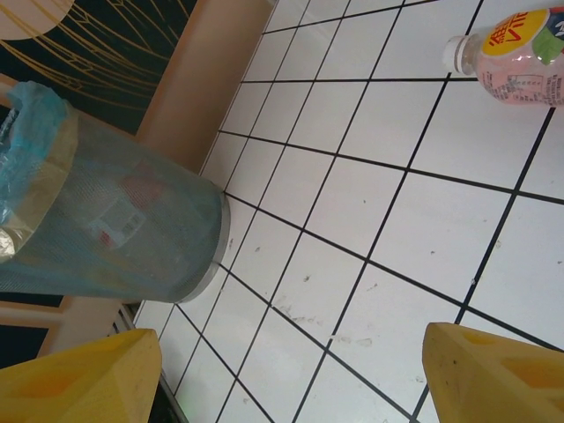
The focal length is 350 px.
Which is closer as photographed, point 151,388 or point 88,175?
point 151,388

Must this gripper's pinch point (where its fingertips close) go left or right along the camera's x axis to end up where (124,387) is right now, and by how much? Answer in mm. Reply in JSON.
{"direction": "left", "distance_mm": 36}

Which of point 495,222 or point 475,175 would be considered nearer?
point 495,222

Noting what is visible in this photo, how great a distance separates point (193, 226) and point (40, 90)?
0.771 feet

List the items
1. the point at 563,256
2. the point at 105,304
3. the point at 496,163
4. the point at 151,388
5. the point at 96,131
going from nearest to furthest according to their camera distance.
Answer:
1. the point at 151,388
2. the point at 563,256
3. the point at 496,163
4. the point at 96,131
5. the point at 105,304

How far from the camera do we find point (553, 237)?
0.818 ft

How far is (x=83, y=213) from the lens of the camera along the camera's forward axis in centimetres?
37.9

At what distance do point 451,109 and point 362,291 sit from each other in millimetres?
197

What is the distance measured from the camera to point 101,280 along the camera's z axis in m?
0.442

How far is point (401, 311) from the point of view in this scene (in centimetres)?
31.1

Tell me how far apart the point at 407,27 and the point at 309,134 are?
170mm

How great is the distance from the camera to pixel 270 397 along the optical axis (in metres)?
0.383

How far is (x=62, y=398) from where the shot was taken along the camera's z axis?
2.30 inches

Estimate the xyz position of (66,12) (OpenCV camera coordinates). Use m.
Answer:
(-0.333, -0.313, 0.534)

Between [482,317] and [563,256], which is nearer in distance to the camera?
[563,256]

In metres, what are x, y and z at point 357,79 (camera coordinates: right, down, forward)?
(0.096, -0.171, 0.439)

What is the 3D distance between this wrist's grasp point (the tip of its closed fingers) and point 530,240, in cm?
24.9

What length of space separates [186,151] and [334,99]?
363 mm

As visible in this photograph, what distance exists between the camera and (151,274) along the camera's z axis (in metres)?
0.472

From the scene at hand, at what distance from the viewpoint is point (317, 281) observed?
38.6cm

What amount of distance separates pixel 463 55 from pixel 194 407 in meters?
0.508

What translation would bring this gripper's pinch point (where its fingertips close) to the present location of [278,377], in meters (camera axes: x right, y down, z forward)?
(-0.005, 0.145, 0.289)

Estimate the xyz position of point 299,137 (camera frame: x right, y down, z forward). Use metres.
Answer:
(0.024, -0.107, 0.483)

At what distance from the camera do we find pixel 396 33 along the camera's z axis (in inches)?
16.39

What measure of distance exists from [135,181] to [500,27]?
0.397 metres

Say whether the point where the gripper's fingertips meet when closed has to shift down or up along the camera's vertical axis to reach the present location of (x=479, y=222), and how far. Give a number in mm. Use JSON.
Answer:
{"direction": "up", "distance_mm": 28}

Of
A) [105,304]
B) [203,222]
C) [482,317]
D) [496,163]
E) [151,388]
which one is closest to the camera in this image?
[151,388]
